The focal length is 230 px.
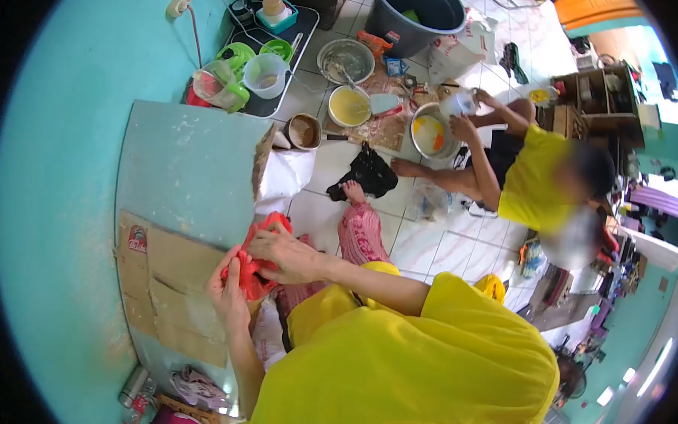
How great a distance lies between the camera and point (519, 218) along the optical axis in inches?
25.90

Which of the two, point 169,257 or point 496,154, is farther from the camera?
point 496,154

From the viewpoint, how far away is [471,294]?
0.260 metres

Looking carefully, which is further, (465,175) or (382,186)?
(382,186)

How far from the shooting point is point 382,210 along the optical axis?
3.900 ft

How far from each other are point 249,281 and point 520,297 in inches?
90.23

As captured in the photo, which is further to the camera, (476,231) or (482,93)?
(476,231)

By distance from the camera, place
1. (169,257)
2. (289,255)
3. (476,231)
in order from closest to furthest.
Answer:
(289,255) → (169,257) → (476,231)

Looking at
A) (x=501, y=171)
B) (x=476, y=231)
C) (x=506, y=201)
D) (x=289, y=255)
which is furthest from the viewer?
(x=476, y=231)

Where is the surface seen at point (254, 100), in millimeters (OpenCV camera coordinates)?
(-341, -444, 808)

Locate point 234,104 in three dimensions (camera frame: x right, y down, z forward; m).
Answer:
(-0.382, -0.386, 0.712)

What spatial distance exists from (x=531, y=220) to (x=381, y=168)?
77.0 centimetres

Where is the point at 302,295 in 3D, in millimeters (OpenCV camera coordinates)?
(-107, 242, 637)

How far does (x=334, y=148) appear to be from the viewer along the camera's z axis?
1.145 m

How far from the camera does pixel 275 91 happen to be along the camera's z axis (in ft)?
2.543

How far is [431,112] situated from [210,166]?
3.652 feet

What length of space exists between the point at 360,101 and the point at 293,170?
46.0 centimetres

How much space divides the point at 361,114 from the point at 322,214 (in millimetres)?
545

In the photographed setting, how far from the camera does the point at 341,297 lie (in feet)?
1.528

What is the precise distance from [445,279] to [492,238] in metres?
1.393

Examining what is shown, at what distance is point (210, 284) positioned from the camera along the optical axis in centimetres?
29.5

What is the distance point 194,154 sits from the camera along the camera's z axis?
47.2 centimetres

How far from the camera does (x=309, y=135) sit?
108.5 cm
